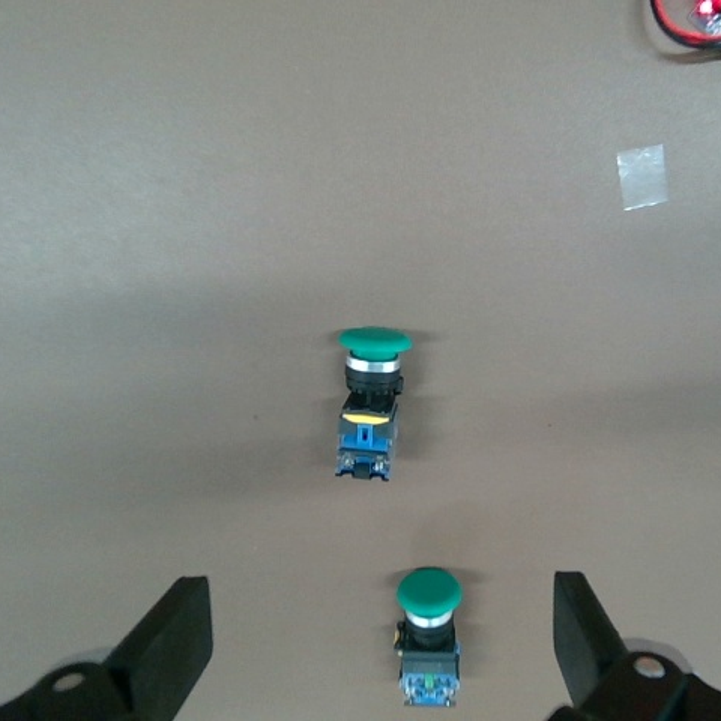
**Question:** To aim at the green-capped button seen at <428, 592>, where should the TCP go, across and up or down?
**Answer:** right 14 mm / down 86 mm

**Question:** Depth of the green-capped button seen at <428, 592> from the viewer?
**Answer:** 343 mm

